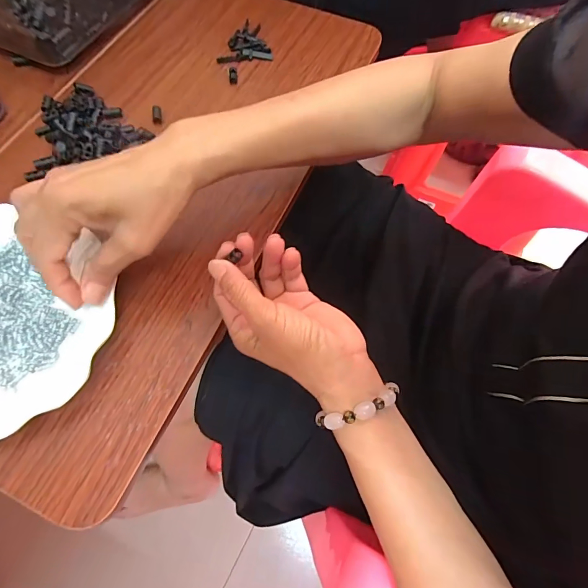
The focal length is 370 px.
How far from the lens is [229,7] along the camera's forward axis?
0.45 meters

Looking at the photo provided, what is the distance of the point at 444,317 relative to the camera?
39.2 centimetres

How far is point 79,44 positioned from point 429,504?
0.53 metres

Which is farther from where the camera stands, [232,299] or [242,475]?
[242,475]

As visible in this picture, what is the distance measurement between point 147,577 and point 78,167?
2.419 ft

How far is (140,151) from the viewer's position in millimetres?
242

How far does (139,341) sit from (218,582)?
60.9 cm

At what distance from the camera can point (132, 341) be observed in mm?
292

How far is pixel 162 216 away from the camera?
24.5cm

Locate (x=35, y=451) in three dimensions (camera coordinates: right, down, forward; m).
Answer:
(-0.182, 0.111, 0.259)

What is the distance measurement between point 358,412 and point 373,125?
21.9 centimetres

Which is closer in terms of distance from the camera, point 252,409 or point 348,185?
point 252,409

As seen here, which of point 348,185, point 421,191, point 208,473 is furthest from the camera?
point 421,191

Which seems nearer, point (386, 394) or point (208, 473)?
point (386, 394)

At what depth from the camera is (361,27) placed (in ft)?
1.46

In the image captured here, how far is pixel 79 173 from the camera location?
0.23 m

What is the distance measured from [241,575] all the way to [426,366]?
593 millimetres

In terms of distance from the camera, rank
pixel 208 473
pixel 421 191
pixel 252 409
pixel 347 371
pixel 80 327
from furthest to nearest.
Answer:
pixel 421 191 > pixel 208 473 > pixel 252 409 > pixel 80 327 > pixel 347 371

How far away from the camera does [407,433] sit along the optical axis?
0.827 feet

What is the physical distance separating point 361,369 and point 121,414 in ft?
0.59

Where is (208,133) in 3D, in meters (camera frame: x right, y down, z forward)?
(-0.060, -0.112, 0.257)

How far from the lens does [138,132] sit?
0.37 meters

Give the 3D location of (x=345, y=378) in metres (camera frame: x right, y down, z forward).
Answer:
(0.034, 0.055, 0.240)
